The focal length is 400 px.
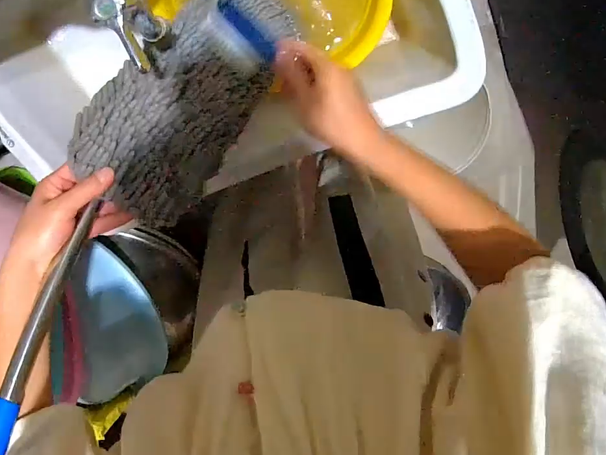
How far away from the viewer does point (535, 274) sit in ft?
0.780

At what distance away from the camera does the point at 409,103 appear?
0.426 metres

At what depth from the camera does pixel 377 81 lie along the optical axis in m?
0.568

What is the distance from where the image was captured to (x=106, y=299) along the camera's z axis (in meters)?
0.541

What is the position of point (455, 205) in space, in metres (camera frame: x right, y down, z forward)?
(0.141, -0.024, 0.348)

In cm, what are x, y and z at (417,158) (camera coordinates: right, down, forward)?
(10.9, -6.7, 36.4)

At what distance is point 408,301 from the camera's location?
55.1 cm

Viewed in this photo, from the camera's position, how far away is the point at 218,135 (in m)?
0.413

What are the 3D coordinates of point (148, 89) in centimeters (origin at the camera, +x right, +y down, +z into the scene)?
(-14.8, -14.5, 36.9)

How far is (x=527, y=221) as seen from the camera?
4.414ft

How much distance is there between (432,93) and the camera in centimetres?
42.4

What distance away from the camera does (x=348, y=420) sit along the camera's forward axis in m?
0.215

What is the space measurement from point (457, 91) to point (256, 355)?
0.366m
